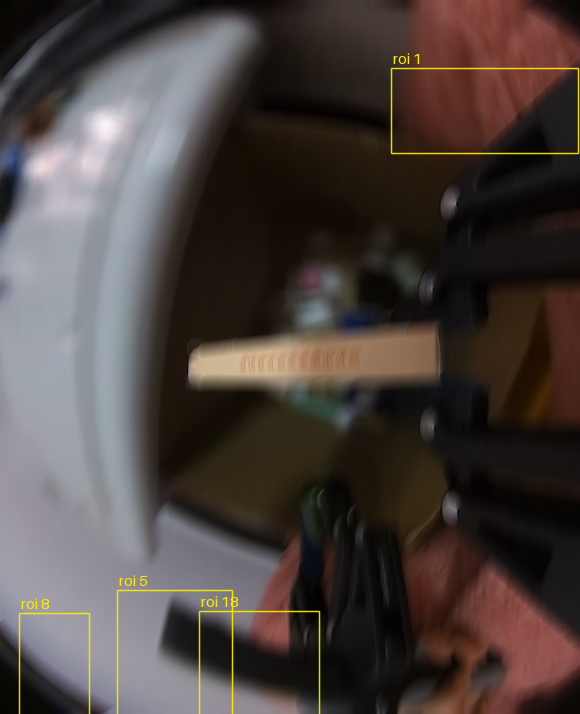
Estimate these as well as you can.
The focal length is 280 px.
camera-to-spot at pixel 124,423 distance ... 0.166 metres
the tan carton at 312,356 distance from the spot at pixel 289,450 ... 0.308 metres
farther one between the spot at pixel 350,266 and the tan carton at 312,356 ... the spot at pixel 350,266
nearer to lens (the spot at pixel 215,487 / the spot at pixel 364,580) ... the spot at pixel 364,580
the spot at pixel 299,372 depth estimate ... 0.099 metres
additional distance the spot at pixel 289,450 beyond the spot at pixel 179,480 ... 0.122 metres
